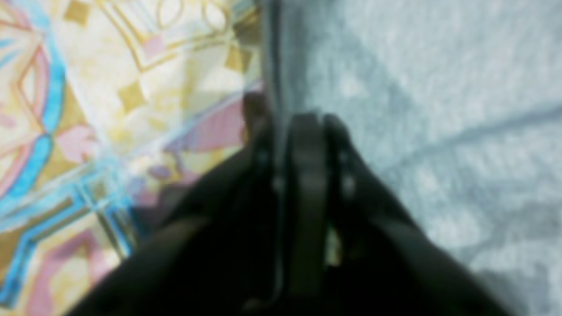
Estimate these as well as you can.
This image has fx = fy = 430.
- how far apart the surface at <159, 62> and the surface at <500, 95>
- ~10.3 centimeters.
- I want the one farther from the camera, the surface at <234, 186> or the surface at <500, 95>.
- The surface at <500, 95>.
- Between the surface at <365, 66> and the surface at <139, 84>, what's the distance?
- ~6.8 centimeters.
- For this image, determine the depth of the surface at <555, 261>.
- ~12.2 centimeters.
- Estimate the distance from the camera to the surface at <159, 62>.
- ~13.3 centimeters.
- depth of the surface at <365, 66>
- ~12.6 centimeters.
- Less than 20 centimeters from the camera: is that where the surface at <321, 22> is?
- Yes.
